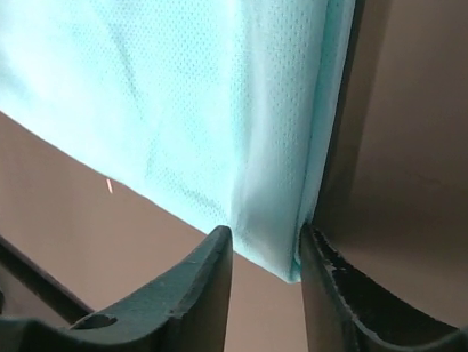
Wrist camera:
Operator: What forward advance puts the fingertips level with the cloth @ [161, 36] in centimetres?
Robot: about 4.5 centimeters
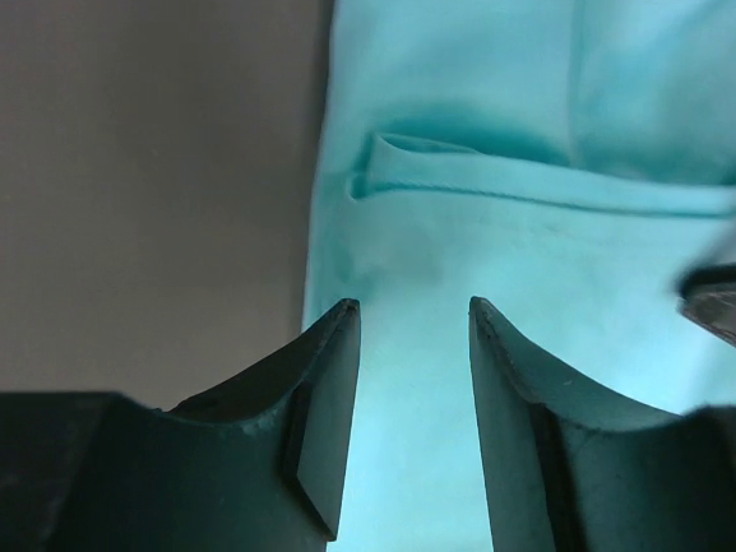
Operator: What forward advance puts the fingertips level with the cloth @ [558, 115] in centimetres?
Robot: about 5.2 centimeters
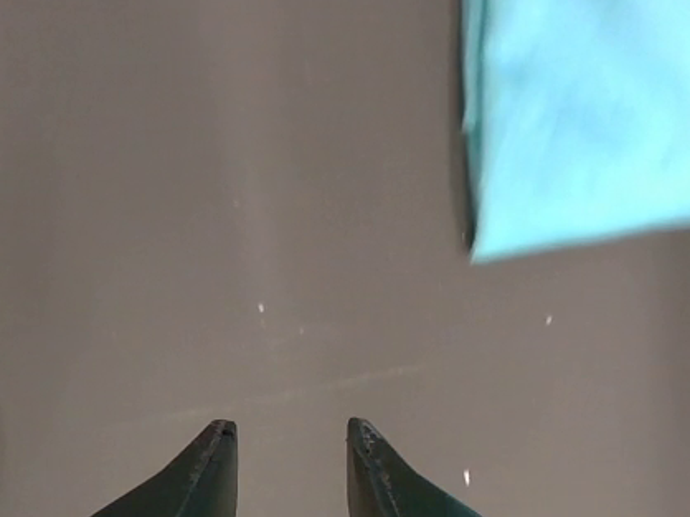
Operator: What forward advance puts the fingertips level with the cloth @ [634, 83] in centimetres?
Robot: about 20.5 centimeters
